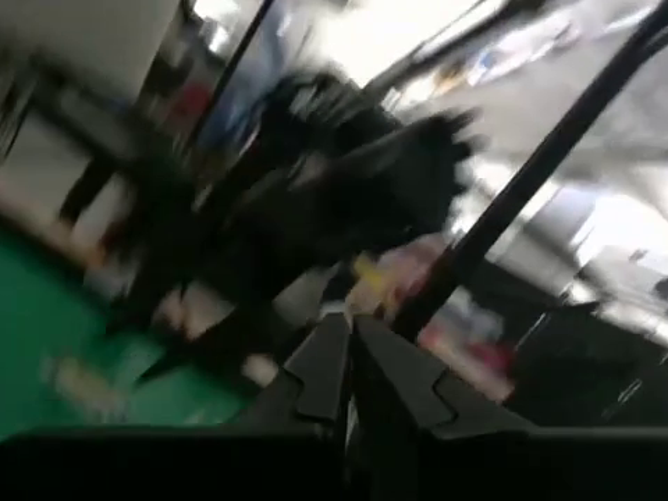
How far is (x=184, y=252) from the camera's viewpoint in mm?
274

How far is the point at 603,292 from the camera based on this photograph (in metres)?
3.58

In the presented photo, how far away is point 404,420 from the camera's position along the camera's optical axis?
0.07 m

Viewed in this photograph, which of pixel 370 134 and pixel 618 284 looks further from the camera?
pixel 618 284

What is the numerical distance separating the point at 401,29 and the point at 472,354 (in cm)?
226.8

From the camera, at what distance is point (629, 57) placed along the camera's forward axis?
727 millimetres

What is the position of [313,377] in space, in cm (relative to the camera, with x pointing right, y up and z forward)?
(-0.3, -2.0, 7.1)

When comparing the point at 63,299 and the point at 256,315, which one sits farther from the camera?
the point at 63,299

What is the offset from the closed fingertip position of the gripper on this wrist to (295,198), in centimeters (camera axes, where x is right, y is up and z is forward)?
(-2.6, 4.9, 13.9)

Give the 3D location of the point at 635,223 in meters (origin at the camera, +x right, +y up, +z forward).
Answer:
(2.211, 0.199, 3.413)

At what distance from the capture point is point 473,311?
2735mm

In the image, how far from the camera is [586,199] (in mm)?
3541

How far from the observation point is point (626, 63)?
72.7 cm

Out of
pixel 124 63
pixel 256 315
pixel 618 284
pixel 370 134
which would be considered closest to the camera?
pixel 256 315

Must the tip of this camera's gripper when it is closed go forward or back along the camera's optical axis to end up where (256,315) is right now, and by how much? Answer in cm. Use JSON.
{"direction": "forward", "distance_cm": 16.5}

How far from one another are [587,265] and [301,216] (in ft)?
12.80

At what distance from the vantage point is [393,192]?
269mm

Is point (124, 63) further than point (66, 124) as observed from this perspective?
No

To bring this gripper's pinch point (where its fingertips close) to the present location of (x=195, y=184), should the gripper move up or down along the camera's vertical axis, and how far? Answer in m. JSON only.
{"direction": "up", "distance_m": 0.064}

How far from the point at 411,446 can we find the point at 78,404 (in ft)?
1.53

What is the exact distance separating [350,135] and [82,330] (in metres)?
0.42

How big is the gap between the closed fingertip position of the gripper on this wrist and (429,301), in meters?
0.64

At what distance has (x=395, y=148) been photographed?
27.2 cm

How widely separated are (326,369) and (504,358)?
2.63 meters

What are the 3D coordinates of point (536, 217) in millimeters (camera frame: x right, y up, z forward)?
(1617, 261, 3695)

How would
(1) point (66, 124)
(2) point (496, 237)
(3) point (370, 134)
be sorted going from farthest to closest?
(1) point (66, 124), (2) point (496, 237), (3) point (370, 134)

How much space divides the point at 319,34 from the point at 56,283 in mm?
3148
